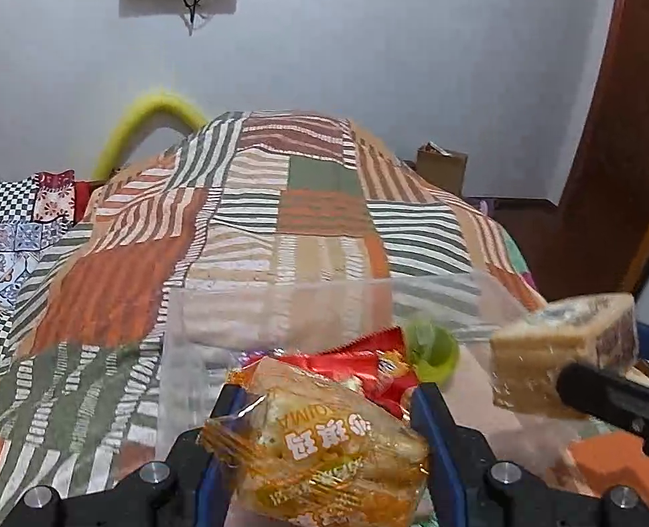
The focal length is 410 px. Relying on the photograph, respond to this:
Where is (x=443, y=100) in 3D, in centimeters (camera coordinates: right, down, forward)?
(53.4, -74.5, 171.4)

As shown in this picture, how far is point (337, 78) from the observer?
1.523 metres

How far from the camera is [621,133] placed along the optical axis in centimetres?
166.7

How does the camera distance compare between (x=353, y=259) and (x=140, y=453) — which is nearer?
(x=140, y=453)

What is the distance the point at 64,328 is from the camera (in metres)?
0.344

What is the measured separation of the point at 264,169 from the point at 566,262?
1.909 meters

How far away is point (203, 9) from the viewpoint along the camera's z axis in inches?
47.91

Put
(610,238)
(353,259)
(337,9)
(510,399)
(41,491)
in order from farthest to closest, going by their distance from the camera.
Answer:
(610,238) > (337,9) > (353,259) > (510,399) > (41,491)

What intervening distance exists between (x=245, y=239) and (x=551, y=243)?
6.983ft

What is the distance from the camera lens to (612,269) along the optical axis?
1787 millimetres

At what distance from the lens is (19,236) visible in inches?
29.07

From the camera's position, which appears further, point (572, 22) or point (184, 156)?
point (572, 22)

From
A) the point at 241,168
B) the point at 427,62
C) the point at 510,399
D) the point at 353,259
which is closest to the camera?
the point at 510,399

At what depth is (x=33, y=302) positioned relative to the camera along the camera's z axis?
446 millimetres

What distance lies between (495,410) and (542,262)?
1830 mm

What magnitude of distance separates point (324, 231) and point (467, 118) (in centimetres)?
162.0

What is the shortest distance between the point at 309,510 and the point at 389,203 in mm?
512

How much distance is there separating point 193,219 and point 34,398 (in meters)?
0.284

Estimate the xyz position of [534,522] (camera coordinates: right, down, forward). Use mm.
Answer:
(38, 47, 57)

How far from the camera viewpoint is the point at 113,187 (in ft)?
2.080

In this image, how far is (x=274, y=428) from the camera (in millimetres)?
94

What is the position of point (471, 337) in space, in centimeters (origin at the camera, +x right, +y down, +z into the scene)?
(13.7, 6.8, 36.1)
